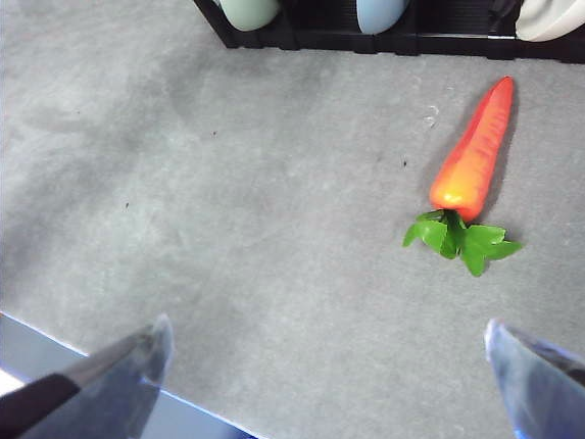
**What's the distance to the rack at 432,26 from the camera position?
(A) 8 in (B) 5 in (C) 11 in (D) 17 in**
(D) 17 in

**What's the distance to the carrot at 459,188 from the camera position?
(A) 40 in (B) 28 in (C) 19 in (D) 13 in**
(D) 13 in

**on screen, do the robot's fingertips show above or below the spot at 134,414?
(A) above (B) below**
(A) above

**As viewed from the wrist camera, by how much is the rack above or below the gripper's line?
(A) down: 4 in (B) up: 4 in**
(B) up: 4 in

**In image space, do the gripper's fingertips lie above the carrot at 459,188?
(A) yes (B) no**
(B) no

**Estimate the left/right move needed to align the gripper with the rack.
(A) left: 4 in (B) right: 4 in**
(B) right: 4 in

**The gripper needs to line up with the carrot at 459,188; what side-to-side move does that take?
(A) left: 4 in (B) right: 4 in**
(B) right: 4 in

